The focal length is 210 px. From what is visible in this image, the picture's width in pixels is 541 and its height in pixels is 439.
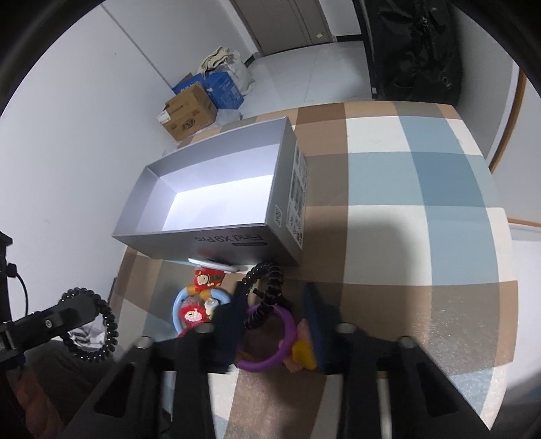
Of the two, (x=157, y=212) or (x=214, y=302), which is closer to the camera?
(x=214, y=302)

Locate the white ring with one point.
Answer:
(212,265)

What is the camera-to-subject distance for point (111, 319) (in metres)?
0.095

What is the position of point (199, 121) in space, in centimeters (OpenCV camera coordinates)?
(-40.1, -59.8, 92.5)

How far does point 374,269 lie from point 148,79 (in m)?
1.384

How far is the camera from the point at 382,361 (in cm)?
6.2

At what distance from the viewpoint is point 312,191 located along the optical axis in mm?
177

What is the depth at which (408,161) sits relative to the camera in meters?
0.152

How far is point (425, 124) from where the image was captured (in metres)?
0.160

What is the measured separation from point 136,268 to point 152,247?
0.089m

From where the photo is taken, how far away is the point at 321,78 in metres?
1.057

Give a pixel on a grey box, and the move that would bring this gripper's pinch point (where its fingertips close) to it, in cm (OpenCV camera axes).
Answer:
(216, 243), offset (-4.0, -3.1, 0.2)

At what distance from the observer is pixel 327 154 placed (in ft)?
0.624

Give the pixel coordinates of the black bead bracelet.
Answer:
[264, 290]

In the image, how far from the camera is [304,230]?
163 millimetres

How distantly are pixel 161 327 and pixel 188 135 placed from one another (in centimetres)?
110.1

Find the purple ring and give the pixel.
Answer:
(270, 341)

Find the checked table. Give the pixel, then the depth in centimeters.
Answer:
(422,188), 13.7 centimeters

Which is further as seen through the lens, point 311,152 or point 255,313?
point 311,152

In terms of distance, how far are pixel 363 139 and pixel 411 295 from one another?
0.154 meters

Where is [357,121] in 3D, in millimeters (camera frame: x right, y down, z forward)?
(91, -127, 196)

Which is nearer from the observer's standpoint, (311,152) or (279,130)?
(279,130)
